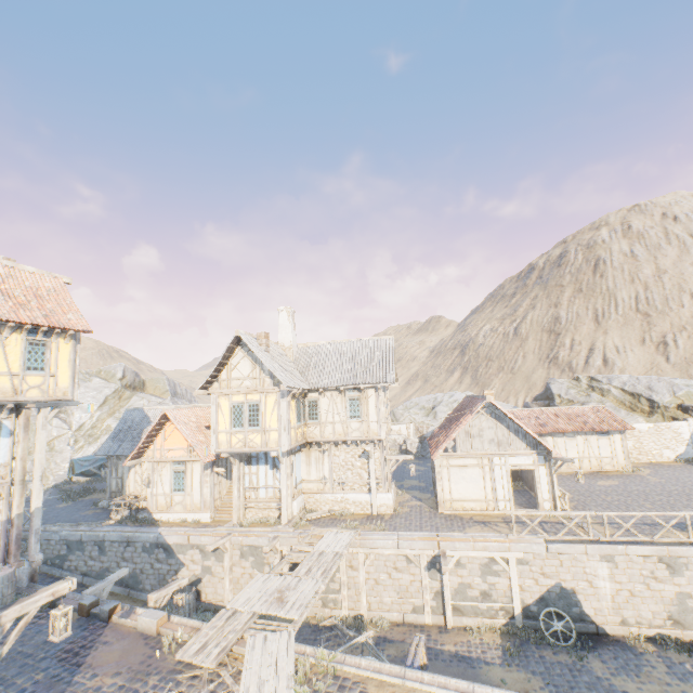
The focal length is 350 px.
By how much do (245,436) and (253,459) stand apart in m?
2.72

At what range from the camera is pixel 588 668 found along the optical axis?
11.9 m

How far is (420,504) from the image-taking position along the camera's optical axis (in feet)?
66.2

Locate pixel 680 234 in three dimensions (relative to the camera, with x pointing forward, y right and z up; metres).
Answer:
(67.44, 65.01, 21.81)

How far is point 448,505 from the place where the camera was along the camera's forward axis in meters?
18.5

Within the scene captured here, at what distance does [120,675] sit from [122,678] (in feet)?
0.52

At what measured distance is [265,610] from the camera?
409 inches

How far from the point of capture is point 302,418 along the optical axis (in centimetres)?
1950

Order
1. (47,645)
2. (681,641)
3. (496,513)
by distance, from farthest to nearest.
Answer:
(496,513), (681,641), (47,645)

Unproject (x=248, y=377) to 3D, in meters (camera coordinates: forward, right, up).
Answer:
(17.78, -5.03, -1.58)

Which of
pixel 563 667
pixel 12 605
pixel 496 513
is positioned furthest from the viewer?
pixel 496 513

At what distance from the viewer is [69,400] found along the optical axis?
587 inches

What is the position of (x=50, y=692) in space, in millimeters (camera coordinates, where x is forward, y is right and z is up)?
(8094, -6918, -8081)

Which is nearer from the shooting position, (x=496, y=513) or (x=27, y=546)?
(x=27, y=546)

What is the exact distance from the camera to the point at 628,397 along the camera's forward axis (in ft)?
107

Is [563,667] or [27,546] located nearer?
[563,667]

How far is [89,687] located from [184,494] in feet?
39.4

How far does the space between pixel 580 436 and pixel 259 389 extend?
23.8 m

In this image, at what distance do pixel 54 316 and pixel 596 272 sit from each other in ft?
281

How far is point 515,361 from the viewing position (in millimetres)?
65625

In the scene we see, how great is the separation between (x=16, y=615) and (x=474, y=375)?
73037 millimetres

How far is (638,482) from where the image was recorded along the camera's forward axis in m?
22.0

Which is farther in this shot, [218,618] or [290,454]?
[290,454]
